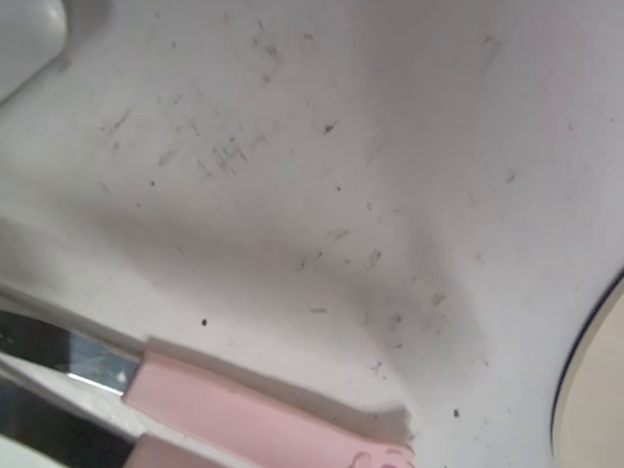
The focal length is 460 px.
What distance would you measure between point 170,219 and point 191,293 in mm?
19

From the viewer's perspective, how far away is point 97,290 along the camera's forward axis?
0.342ft

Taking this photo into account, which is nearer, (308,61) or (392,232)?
(308,61)

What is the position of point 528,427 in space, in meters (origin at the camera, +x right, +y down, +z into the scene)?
(0.078, 0.067, 0.179)

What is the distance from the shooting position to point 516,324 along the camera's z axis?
0.159 m

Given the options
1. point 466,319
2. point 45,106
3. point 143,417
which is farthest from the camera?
point 466,319

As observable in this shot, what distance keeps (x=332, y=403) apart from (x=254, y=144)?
3.10 inches

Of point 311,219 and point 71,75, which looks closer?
point 71,75

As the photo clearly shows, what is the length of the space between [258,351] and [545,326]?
3.88 inches

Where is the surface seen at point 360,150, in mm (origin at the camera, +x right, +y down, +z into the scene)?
(11, -19, 119)

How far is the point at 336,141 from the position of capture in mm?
116

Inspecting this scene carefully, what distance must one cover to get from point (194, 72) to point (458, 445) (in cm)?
14.6

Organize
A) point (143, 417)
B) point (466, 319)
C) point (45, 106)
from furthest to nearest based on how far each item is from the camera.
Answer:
point (466, 319) → point (143, 417) → point (45, 106)

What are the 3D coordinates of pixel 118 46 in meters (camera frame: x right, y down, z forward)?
(-0.040, -0.036, 0.091)

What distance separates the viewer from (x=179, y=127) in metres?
0.100

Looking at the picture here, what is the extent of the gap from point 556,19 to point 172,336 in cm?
12.3

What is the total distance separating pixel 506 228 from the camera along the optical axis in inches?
5.67

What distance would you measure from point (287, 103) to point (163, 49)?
0.030 meters

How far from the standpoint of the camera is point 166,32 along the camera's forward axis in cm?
9.4

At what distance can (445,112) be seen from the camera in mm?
124

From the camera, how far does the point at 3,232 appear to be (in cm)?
9.3

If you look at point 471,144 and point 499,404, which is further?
point 499,404

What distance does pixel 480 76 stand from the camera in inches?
4.91
